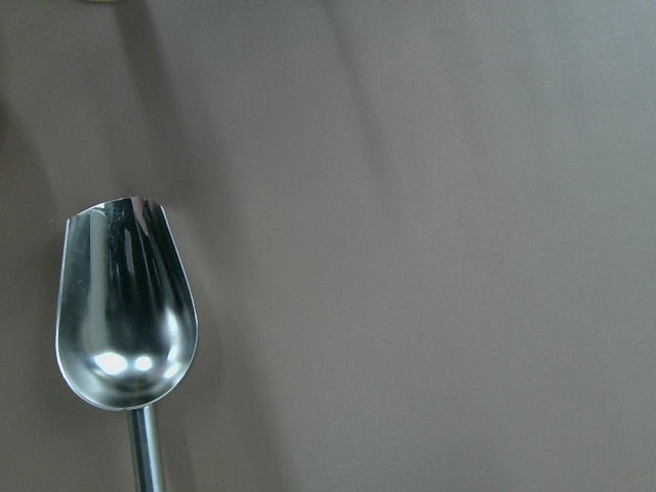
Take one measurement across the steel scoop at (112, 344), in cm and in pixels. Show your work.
True size ~ 9.7 cm
Edges: (55, 344), (197, 344)
Size in pixels = 197 - 55 = 142 px
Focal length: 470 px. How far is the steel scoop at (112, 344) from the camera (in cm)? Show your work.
Depth = focal length * true size / size in pixels = 470 * 9.7 / 142 = 32.1 cm
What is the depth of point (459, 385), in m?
0.367
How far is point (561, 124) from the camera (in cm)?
36.0
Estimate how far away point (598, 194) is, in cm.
36.2
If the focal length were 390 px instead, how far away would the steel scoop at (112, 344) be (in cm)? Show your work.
Depth = focal length * true size / size in pixels = 390 * 9.7 / 142 = 26.6 cm
